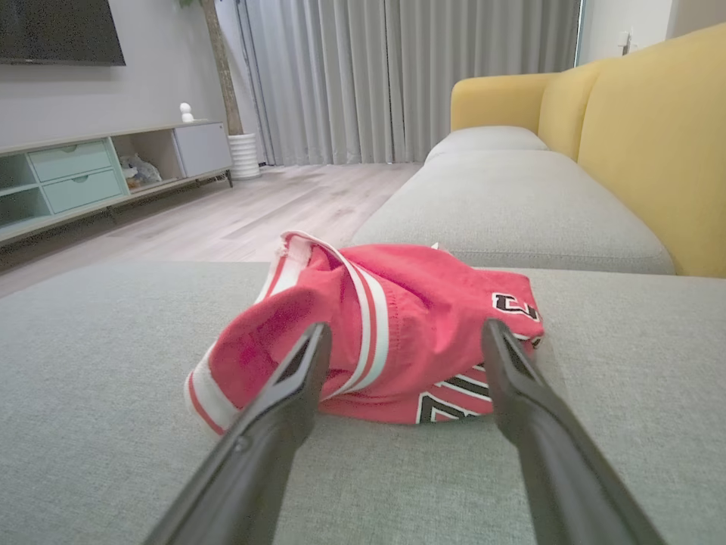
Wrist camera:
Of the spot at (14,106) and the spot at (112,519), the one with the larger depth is the spot at (14,106).
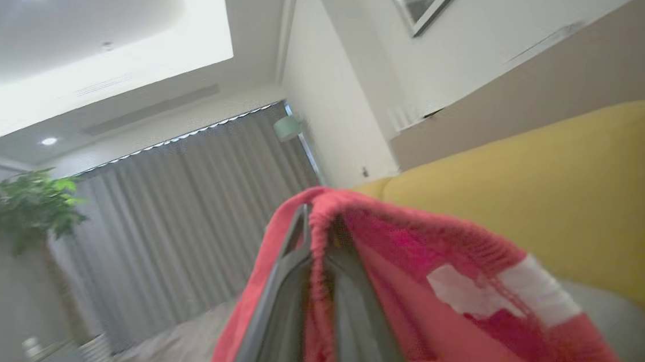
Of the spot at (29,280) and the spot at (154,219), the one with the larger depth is the spot at (154,219).
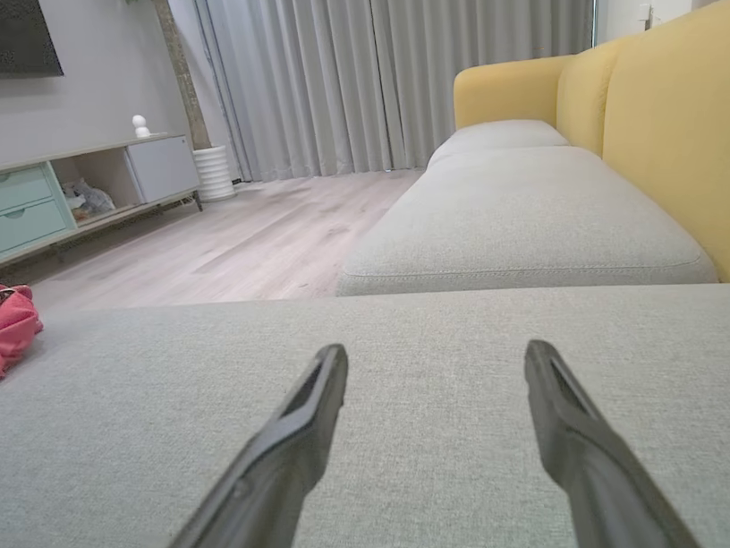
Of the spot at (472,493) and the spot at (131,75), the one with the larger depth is the spot at (131,75).
